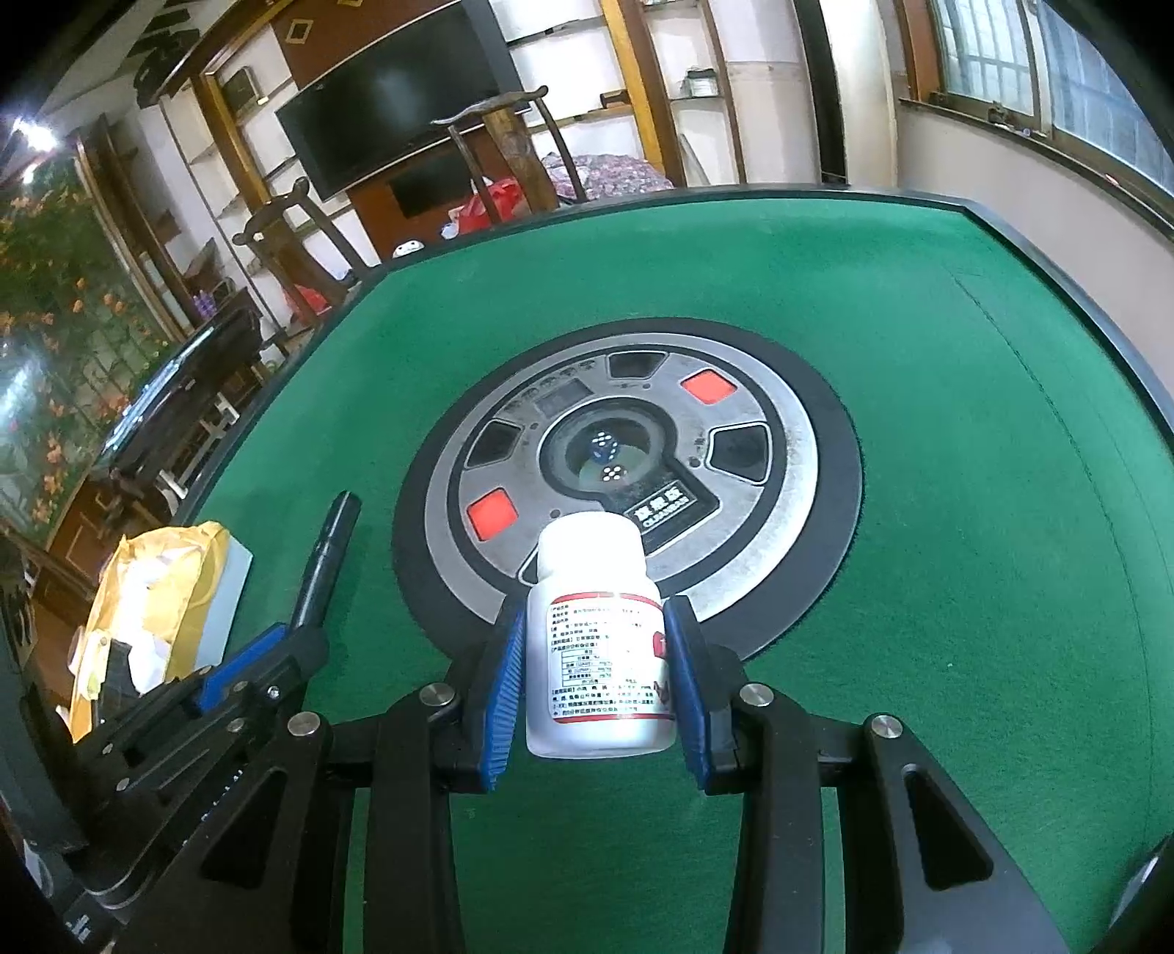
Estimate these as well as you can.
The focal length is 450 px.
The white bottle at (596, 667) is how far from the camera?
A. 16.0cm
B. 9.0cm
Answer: B. 9.0cm
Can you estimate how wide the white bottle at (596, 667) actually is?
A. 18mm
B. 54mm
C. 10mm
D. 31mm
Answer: D. 31mm
